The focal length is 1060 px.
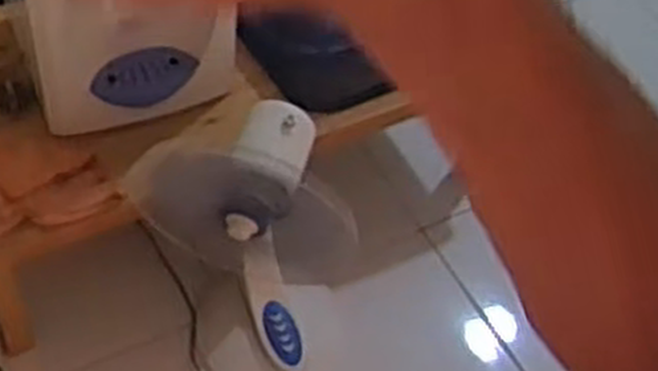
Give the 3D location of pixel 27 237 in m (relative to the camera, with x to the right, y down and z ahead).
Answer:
(-0.444, 0.077, 1.539)

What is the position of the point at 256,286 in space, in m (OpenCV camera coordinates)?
(-0.120, 0.167, 1.732)

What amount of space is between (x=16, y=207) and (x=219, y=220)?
301mm

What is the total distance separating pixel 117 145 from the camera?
160.4 centimetres

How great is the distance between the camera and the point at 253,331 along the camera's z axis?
5.671 ft

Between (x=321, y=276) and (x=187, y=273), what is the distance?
0.263 m

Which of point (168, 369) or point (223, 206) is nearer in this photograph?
point (223, 206)

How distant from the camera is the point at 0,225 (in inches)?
59.70

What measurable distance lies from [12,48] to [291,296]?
591 millimetres

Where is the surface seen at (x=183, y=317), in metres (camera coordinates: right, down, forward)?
(-0.247, 0.223, 1.781)

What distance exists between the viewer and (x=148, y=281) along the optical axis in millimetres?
1777

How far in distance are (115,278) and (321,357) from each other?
1.237 ft

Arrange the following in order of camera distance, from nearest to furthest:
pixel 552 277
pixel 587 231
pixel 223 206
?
pixel 587 231
pixel 552 277
pixel 223 206

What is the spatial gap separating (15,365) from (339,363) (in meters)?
0.535

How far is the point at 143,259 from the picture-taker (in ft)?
5.881

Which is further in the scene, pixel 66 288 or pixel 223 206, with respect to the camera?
pixel 66 288

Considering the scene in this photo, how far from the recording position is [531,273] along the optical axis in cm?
30.3

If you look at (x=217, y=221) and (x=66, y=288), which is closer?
(x=217, y=221)

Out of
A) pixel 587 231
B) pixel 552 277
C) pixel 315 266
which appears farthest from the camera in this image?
pixel 315 266

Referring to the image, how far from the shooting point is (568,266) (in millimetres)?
290

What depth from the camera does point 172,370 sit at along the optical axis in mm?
1751

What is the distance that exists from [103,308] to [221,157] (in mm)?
443

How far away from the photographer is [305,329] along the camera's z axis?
1.690 metres
